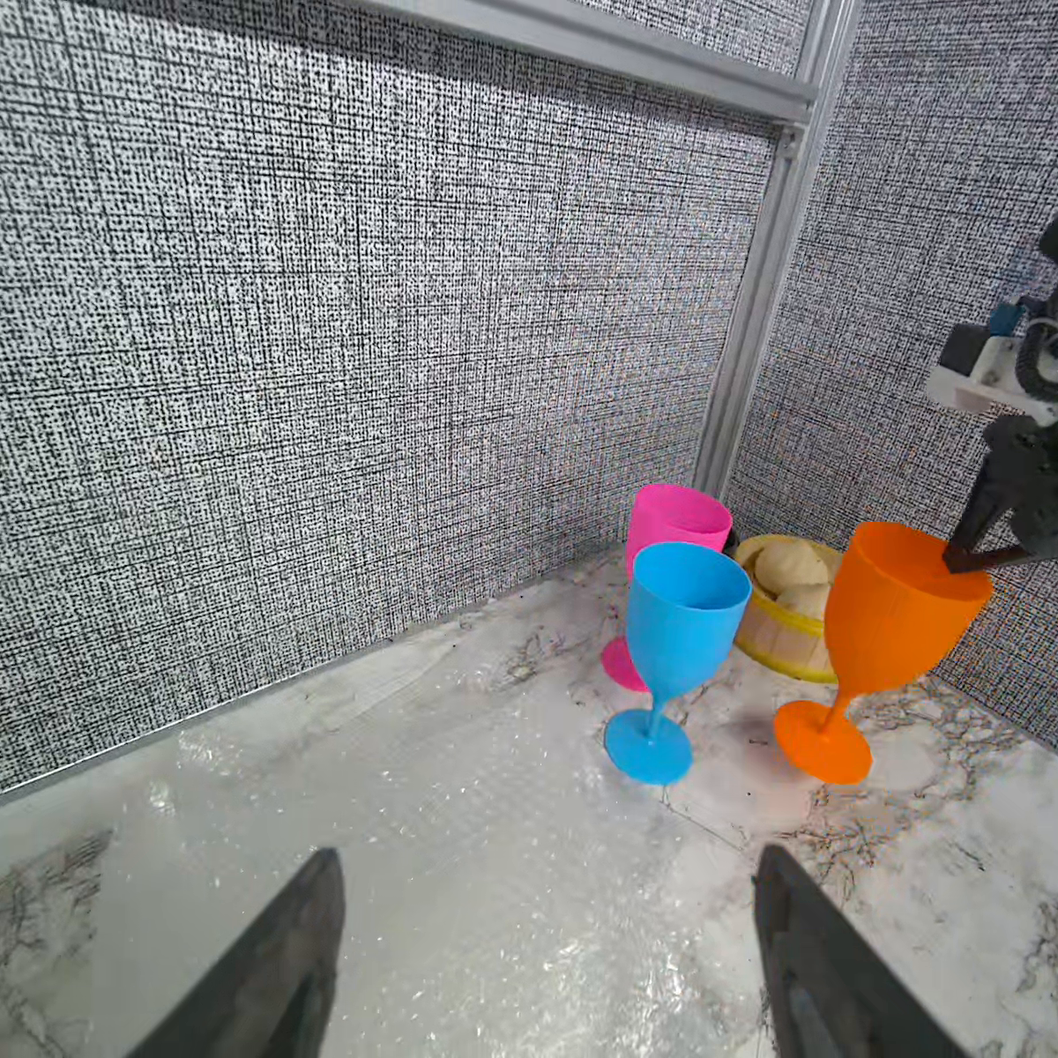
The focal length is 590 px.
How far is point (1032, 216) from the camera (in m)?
0.53
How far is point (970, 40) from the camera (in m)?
0.54
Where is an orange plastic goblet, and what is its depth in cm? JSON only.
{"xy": [902, 607], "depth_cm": 36.4}
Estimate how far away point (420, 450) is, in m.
0.55
